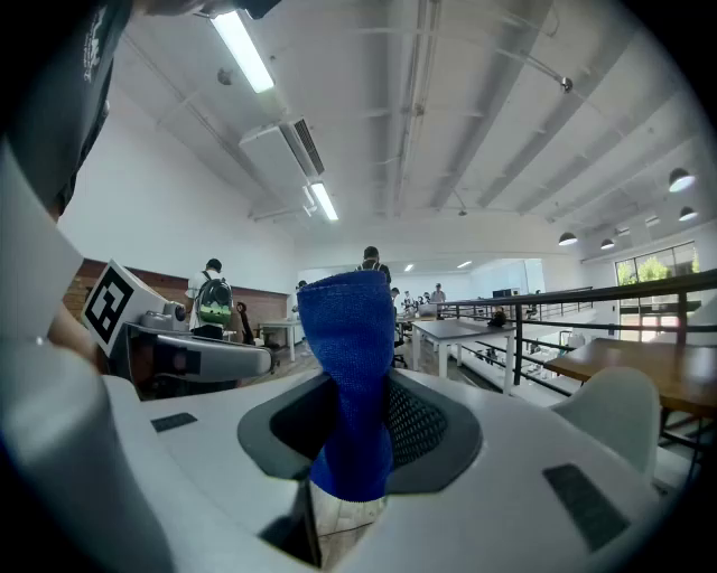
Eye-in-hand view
Query: I'd like the distance from the camera to the cloth at pixel (348, 359). Give it in feet. Digits only.
Result: 0.3
Query: Which one's further back, point (417, 221) or point (245, 170)?
Result: point (417, 221)
Query: which of point (356, 376) and point (290, 309) does the camera see from farther away
Result: point (290, 309)
Query: How far off is point (489, 158) from whoever took this picture in feet? Digits only.
Result: 7.9
Query: Is point (286, 285) further away from the camera than point (381, 165)?
Result: Yes
